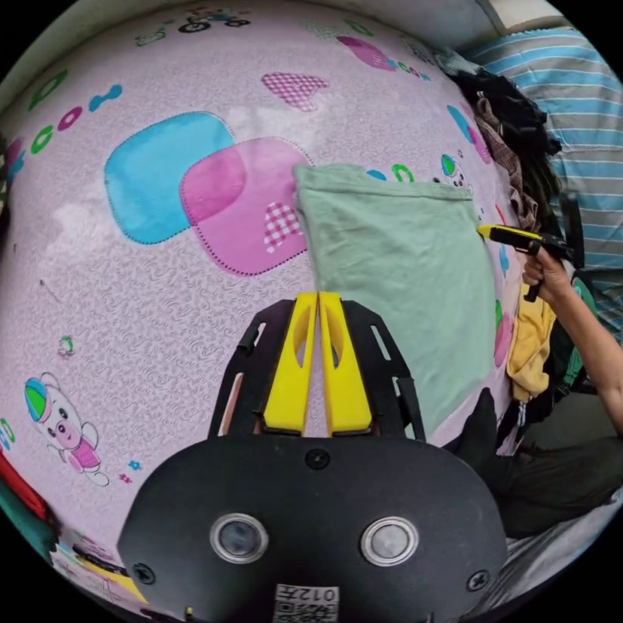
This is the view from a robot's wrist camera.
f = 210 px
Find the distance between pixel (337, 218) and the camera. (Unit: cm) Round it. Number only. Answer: 20
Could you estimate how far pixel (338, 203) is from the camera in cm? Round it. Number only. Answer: 20
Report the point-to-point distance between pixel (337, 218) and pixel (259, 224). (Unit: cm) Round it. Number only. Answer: 8
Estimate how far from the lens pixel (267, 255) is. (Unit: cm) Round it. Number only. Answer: 20
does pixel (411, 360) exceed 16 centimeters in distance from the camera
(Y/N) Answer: Y.
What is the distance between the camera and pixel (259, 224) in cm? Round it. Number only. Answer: 19
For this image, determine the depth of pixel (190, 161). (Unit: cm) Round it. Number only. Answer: 16
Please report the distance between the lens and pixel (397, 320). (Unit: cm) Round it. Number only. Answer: 25
